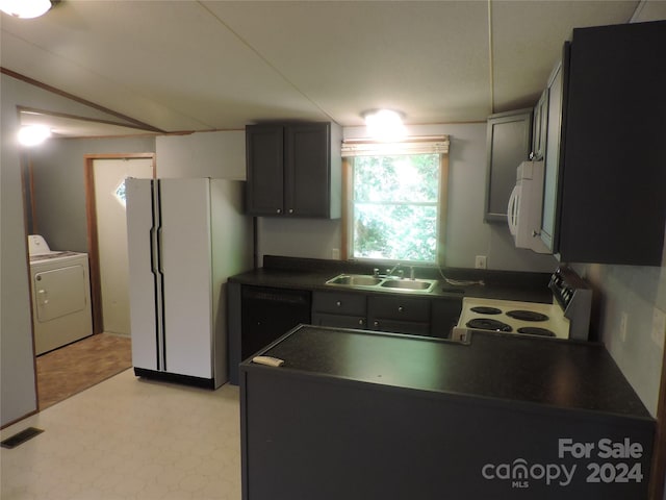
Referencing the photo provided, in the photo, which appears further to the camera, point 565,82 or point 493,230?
point 493,230

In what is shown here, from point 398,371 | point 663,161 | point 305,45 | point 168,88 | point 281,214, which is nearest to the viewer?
point 663,161

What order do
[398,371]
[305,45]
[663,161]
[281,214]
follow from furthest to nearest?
[281,214] > [305,45] > [398,371] > [663,161]

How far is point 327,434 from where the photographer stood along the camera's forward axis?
158 cm

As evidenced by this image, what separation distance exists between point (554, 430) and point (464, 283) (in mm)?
2039

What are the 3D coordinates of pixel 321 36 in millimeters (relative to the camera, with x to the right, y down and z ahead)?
(-59, -1053, 2182)

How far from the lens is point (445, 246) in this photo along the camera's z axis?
11.6 ft

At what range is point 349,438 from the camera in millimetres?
1555

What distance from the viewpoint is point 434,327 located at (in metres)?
2.97

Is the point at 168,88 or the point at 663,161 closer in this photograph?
the point at 663,161

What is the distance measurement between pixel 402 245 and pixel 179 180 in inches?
72.4

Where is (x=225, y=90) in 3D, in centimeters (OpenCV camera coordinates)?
(-73, -108, 299)

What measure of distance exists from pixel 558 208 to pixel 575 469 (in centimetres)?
81

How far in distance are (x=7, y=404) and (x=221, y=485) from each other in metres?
1.64

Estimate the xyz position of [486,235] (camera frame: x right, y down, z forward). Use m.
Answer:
(1.19, -0.11, 3.42)

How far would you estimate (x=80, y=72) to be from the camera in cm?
290

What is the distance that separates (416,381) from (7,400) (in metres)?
2.83

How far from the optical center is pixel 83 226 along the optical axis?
4.76m

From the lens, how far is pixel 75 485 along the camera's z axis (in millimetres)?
2336

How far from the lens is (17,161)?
2887mm

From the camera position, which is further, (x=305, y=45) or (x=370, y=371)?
(x=305, y=45)

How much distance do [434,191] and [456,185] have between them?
176 mm

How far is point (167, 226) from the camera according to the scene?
3.40m
